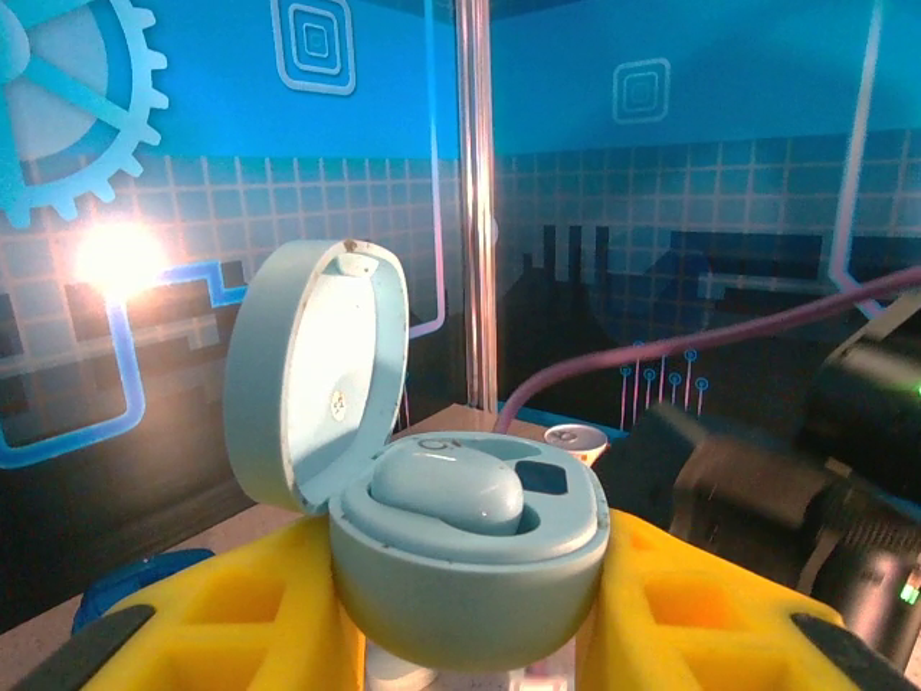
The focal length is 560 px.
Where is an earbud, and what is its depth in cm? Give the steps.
Position in the image: (458, 485)
Opposite edges: (380, 461), (522, 507)
Size in the image = √((522 - 380)² + (507 - 461)²) = 149 px
Actual size ≈ 2.0 cm
Distance = focal length × actual size / size in the image = 560 × 2.0 / 149 = 7.5 cm
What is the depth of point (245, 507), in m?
0.67
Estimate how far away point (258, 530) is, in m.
0.62
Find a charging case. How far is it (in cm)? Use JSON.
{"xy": [452, 598], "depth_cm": 6.2}
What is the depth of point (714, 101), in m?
0.68
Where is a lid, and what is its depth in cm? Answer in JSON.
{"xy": [314, 375], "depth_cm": 8.4}
